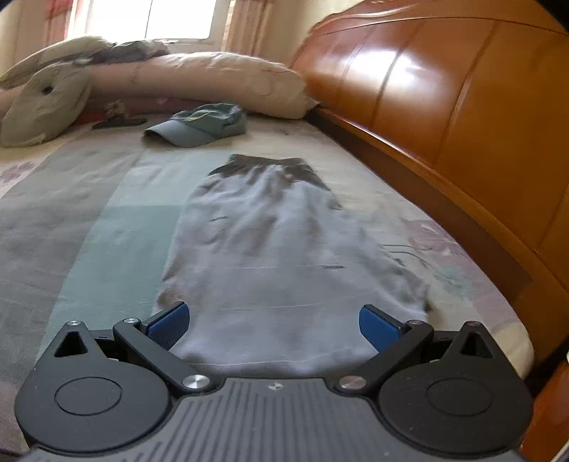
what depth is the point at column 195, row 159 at 16.5 in
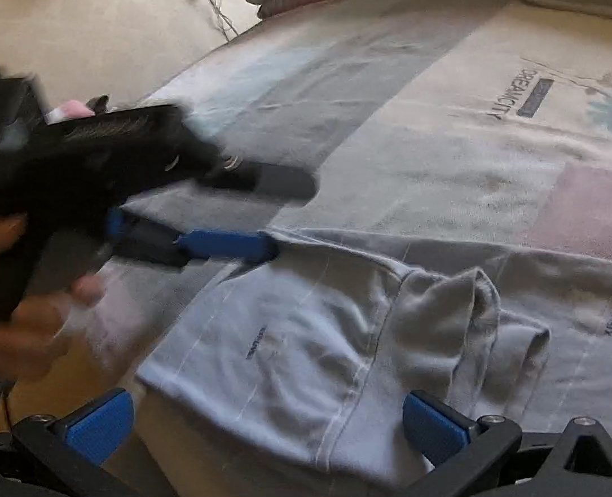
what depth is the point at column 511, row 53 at 14.1 in
